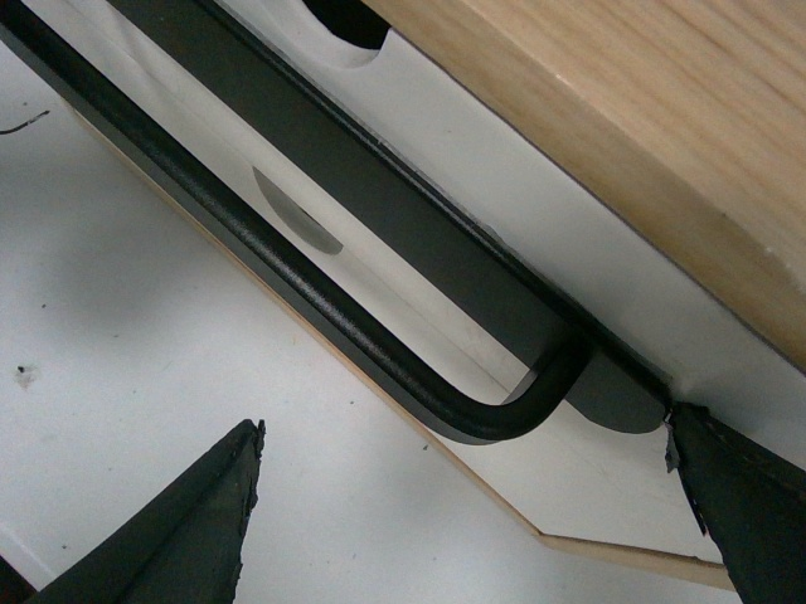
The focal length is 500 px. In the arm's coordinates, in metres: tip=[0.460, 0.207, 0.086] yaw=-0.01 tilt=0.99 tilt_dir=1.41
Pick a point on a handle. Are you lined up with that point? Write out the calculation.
Handle: pixel (378, 340)
Going straight down, the gripper lands at: (442, 420)
Error right in the picture ≈ -0.015 m
Error up in the picture ≈ 0.012 m
Picture right, in the arm's axes = (cos(yaw), sin(yaw)) = (cos(-0.01), sin(-0.01)) = (1.000, -0.010)
Picture up, in the arm's axes = (-sin(yaw), cos(yaw)) = (0.010, 1.000)
Move = error right · picture right + error up · picture up = -0.015 · (1.000, -0.010) + 0.012 · (0.010, 1.000) = (-0.015, 0.012) m
Target = tip + move = (0.460, 0.207) + (-0.015, 0.012) = (0.445, 0.219) m
Length of the move = √((-0.015)² + 0.012²) = 0.019 m
Lined up (within 0.02 m)? 0.019 < 0.02, so yes
